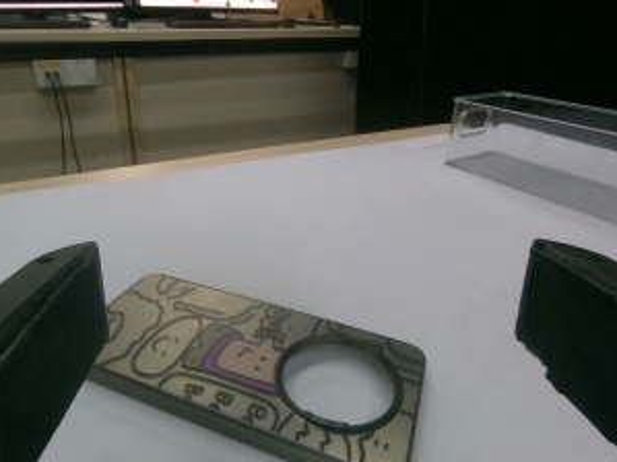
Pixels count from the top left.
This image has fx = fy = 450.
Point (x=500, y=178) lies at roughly 0.481 m from the camera.
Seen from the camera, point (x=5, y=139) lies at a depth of 1.231 m.
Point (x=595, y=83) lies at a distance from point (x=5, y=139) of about 1.549 m.
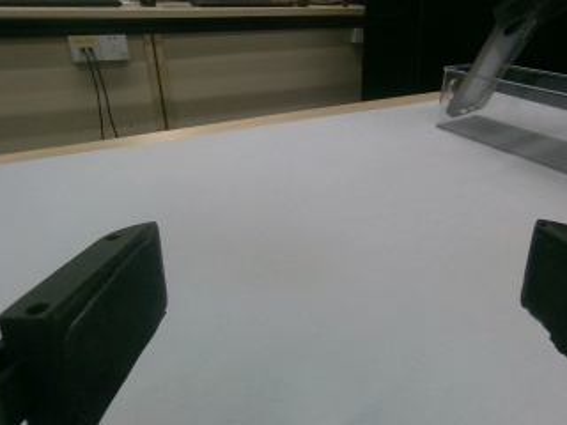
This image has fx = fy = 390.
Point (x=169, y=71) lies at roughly 1.434 m from the camera.
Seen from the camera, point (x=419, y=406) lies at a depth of 0.162 m.
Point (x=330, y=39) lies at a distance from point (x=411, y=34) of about 0.432 m.
